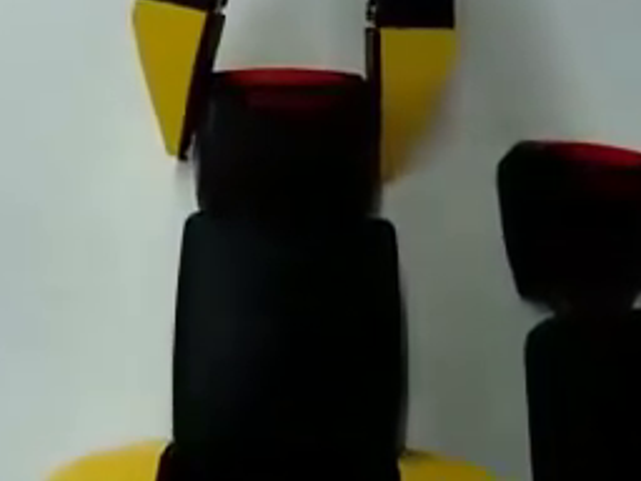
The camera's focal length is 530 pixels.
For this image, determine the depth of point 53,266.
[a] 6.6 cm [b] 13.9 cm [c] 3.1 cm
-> b
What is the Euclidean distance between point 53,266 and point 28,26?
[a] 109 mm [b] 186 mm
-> a
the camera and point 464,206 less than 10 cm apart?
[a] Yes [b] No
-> b
